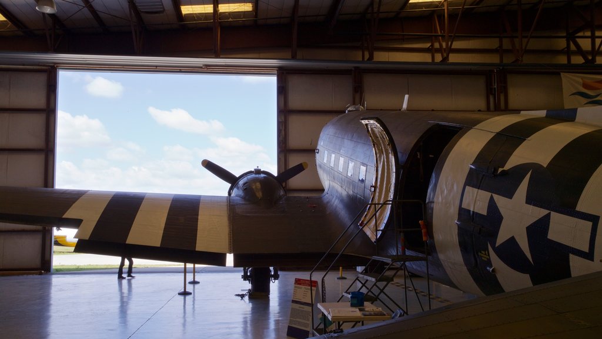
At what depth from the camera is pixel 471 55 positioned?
69.8 feet

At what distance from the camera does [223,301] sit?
1159 cm

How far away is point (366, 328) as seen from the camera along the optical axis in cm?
260

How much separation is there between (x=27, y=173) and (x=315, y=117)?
36.5 feet

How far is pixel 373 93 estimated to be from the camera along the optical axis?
19.9 m

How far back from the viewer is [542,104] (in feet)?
67.3

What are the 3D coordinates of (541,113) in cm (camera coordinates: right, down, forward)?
(310, -72, 625)

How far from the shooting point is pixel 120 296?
490 inches

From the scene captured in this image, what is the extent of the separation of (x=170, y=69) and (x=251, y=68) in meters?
3.15

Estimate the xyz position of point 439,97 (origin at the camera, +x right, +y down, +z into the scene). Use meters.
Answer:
(5.77, -3.00, 20.22)

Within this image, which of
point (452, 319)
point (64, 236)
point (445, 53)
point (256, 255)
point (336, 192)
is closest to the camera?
point (452, 319)

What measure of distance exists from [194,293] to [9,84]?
12.0m

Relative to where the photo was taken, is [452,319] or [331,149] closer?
[452,319]

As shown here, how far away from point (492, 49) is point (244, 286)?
14997 mm

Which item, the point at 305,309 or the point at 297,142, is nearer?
the point at 305,309

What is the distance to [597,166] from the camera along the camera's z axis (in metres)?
4.14

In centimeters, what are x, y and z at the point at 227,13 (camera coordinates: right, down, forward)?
(-281, -593, 1850)

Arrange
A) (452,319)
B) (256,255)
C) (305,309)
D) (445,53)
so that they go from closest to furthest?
(452,319) < (305,309) < (256,255) < (445,53)

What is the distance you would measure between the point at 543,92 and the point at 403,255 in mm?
17210

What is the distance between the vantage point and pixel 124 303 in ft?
37.0

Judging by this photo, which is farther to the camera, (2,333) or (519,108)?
(519,108)

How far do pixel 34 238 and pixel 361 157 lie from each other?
13.9 meters

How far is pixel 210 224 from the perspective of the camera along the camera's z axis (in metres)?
9.35
